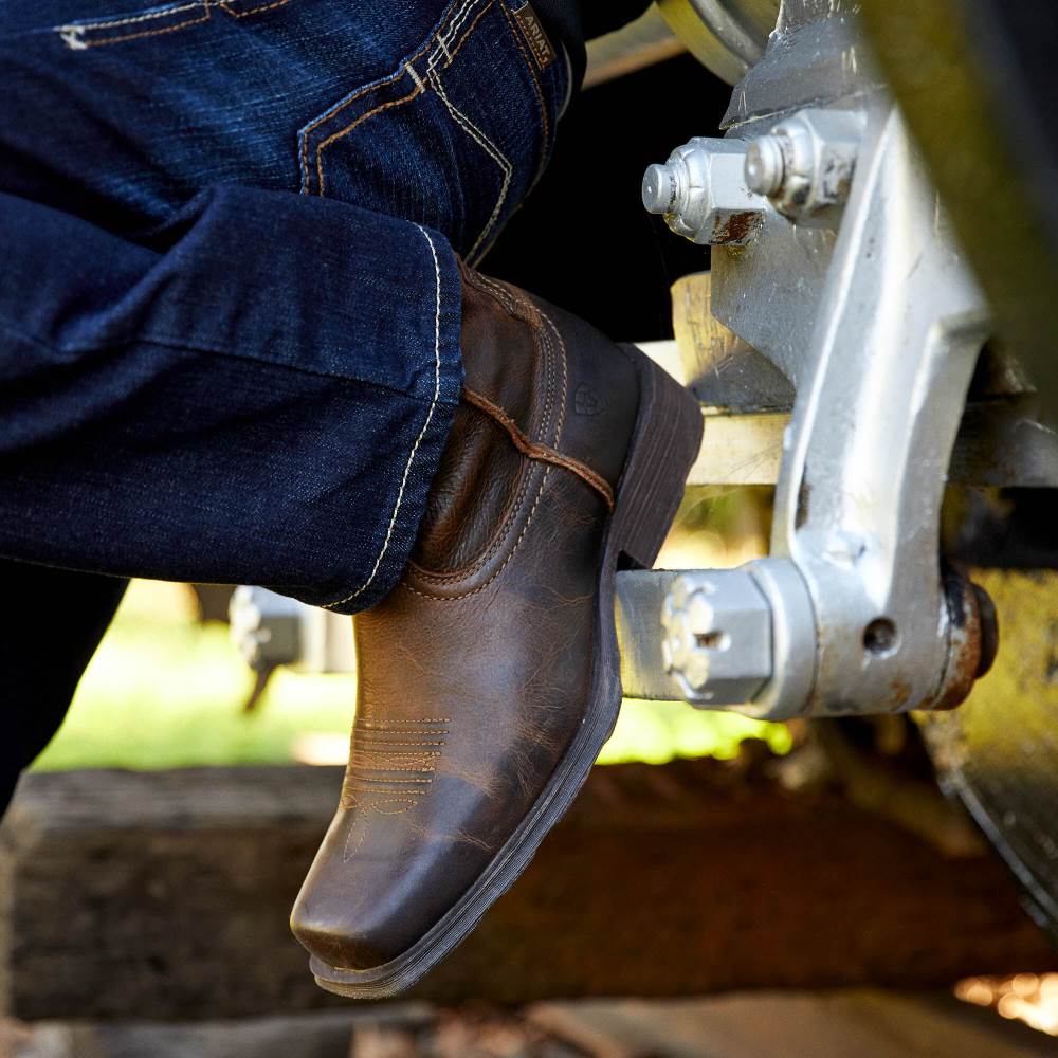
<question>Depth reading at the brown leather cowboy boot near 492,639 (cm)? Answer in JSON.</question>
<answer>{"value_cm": 93.9}</answer>
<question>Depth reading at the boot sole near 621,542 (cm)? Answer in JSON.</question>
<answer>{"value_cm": 97.2}</answer>
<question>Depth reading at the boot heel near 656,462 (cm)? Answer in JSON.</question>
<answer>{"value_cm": 99.1}</answer>
